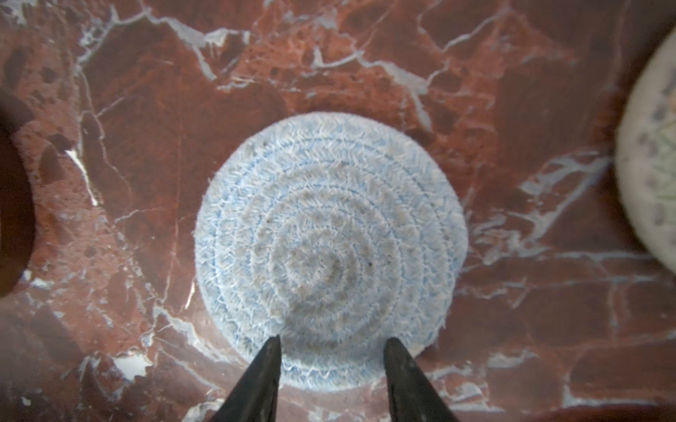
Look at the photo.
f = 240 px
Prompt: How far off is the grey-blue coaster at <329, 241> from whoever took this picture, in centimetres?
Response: Approx. 9.3 cm

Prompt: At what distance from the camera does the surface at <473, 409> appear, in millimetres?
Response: Approx. 98 mm

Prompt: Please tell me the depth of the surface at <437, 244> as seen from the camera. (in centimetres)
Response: Approx. 8.8 cm

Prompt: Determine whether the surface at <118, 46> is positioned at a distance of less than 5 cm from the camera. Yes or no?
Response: No

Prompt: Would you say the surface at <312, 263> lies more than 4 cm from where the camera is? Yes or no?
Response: Yes

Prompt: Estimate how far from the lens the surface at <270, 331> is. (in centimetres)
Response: Approx. 10.2 cm

